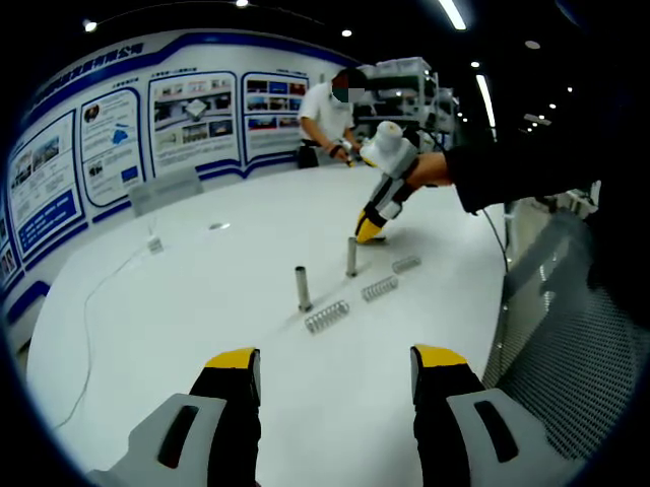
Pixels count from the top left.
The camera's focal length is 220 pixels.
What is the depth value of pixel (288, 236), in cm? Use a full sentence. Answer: The depth of pixel (288, 236) is 42.9 centimeters.
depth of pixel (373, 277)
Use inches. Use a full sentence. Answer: Pixel (373, 277) appears at a camera distance of 12.0 inches.
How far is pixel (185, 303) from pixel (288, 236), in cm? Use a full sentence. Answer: The real-world distance between pixel (185, 303) and pixel (288, 236) is approximately 24.0 centimeters.
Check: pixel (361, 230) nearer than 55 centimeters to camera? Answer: yep
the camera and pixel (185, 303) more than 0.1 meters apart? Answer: yep
